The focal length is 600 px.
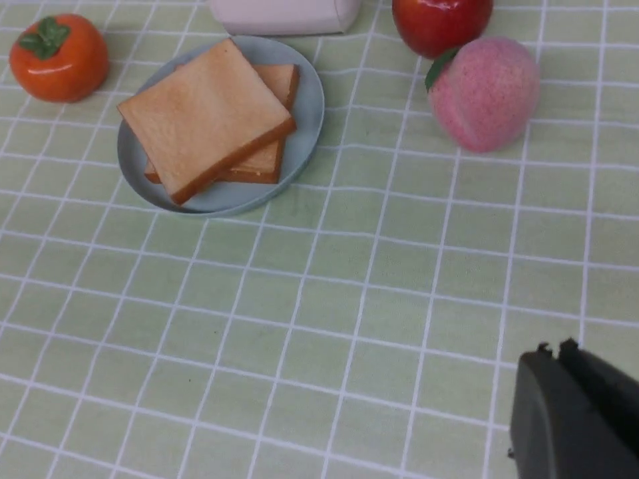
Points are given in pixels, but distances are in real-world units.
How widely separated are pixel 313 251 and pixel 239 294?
0.213 ft

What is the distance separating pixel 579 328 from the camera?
38.6 centimetres

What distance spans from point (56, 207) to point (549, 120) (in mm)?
422

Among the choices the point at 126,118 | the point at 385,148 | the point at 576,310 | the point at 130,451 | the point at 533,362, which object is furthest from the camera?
the point at 126,118

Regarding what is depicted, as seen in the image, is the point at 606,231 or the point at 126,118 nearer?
the point at 606,231

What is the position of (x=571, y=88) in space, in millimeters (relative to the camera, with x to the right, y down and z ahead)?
(195, -117, 473)

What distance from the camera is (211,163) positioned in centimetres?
47.8

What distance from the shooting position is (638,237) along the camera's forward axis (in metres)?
0.404

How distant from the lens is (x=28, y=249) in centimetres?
52.7

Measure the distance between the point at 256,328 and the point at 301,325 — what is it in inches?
1.35

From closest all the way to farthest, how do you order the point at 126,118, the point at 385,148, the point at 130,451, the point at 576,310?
the point at 576,310 → the point at 130,451 → the point at 385,148 → the point at 126,118

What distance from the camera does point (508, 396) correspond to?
37.6 centimetres

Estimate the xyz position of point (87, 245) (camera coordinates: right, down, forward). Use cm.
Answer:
(-19.7, 0.5, 51.4)

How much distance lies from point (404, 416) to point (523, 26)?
13.35 inches

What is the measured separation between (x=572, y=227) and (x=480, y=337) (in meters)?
0.102

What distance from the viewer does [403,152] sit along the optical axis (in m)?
0.480

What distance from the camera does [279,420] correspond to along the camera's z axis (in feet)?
1.326

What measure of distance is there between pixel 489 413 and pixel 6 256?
41.9 cm

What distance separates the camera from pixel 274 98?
1.618ft

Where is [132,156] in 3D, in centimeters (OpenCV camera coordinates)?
(-16.6, -7.3, 53.6)

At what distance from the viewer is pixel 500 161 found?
0.456 metres

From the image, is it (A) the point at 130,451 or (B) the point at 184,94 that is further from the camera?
(B) the point at 184,94
